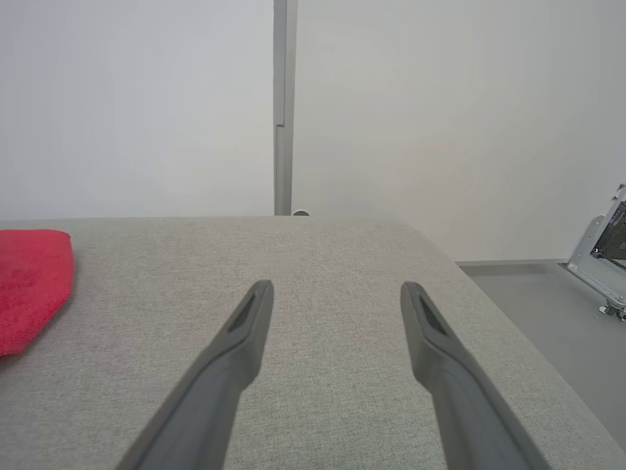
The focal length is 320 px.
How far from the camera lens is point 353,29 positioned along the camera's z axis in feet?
1.80

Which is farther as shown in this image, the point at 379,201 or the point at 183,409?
the point at 379,201

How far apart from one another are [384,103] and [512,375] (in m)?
0.53

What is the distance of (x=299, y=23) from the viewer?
0.53 m

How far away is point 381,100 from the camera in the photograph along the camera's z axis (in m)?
0.62

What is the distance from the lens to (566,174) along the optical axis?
767mm

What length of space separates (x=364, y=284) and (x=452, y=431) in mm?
275

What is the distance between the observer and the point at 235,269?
0.34 metres

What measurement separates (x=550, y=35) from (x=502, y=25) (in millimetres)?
115

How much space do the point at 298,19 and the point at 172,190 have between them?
37.4 cm

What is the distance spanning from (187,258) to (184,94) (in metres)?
0.33

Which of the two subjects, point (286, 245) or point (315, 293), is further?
point (286, 245)

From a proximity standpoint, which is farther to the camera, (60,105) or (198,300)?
(60,105)

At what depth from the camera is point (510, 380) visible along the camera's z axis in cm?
24.9

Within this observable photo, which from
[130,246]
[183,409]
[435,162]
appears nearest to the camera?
[183,409]

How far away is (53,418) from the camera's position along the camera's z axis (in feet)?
0.64

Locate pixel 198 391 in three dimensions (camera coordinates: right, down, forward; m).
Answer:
(-0.025, 0.034, 0.072)

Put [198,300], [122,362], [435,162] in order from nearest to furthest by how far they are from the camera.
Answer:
[122,362], [198,300], [435,162]

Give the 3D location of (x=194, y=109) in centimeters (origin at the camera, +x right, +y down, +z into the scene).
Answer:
(-19.9, -21.1, 54.9)

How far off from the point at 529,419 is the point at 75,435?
0.980 ft

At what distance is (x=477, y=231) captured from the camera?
2.710ft

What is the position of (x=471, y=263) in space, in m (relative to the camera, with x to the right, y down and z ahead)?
(0.454, 0.082, 0.888)

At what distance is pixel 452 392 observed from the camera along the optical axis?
0.221 ft
